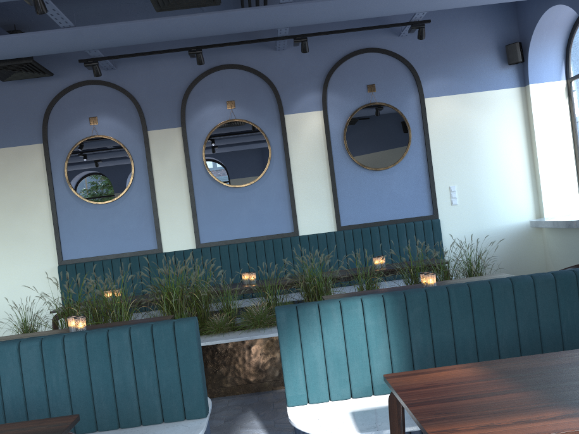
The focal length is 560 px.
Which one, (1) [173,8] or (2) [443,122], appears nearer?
(1) [173,8]

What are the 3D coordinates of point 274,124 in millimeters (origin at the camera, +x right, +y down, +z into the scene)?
(-184, -1163, 7063)

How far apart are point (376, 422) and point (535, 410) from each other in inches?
37.9

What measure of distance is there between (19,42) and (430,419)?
542cm

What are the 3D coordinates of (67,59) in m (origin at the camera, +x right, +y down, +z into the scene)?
(-2.76, -1.95, 6.95)

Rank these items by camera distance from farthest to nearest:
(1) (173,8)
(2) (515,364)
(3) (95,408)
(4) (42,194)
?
(4) (42,194), (1) (173,8), (3) (95,408), (2) (515,364)

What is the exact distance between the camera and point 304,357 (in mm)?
2799

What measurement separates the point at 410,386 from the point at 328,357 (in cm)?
87

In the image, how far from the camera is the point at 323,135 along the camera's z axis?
709 centimetres

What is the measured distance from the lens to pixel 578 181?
7.13m

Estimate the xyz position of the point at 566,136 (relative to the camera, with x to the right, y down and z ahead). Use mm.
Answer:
(3466, -1010, 7126)

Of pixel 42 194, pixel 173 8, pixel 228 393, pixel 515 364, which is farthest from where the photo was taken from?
pixel 42 194

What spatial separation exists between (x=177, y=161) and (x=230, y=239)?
119 cm

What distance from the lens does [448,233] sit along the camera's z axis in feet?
23.5

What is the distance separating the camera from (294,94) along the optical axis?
23.2 ft

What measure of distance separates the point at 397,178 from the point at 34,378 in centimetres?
528

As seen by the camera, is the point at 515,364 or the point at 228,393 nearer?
the point at 515,364

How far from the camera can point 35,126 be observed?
6925mm

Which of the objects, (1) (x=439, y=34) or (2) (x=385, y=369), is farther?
(1) (x=439, y=34)

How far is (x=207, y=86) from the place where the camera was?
7.03 metres

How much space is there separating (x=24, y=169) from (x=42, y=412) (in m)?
4.92

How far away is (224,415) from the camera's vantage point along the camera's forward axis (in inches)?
162

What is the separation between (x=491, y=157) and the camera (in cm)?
719
